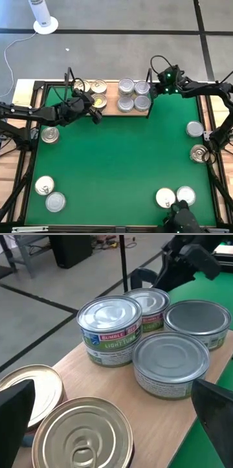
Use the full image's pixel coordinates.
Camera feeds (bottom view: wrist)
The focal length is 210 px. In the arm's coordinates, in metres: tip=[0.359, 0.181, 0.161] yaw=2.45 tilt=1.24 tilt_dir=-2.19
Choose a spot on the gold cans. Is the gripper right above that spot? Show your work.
Gold cans: pixel (83, 432)
Going straight down, the gripper lands at: (131, 459)
Error right in the image ≈ -0.039 m
Error up in the image ≈ 0.027 m
Image right, in the arm's axes = (cos(yaw), sin(yaw)) = (cos(2.45), sin(2.45)) = (-0.770, 0.638)
Image up, in the arm's axes = (-sin(yaw), cos(yaw)) = (-0.638, -0.770)
Move = error right × image right + error up × image up = -0.039 × (-0.770, 0.638) + 0.027 × (-0.638, -0.770) = (0.013, -0.046) m
New position = tip + move = (0.359, 0.181) + (0.013, -0.046) = (0.372, 0.135) m
Length of the move = √(0.013² + (-0.046)²) = 0.048 m
Lined up (within 0.02 m)? 0.048 ≥ 0.02, so no
